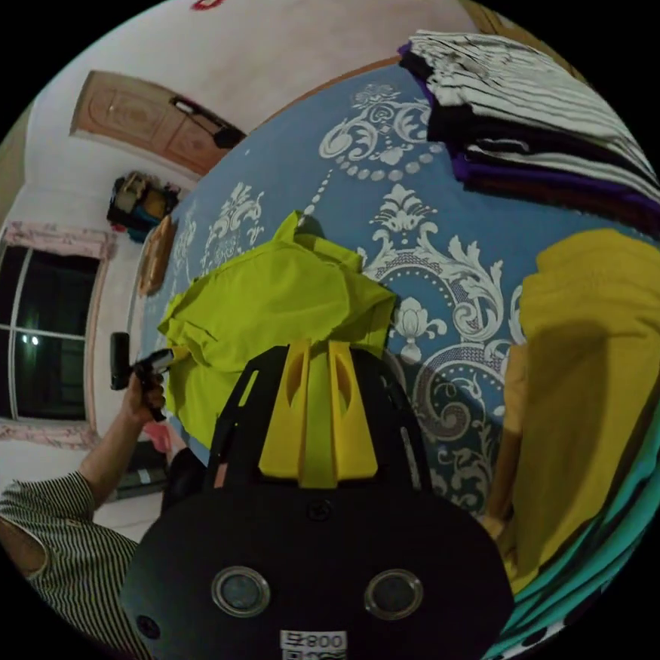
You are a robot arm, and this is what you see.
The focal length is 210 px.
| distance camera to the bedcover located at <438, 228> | 231 mm |
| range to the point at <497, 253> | 189 mm |
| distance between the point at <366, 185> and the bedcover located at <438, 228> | 150 mm |
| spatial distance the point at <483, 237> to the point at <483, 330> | 109 mm |
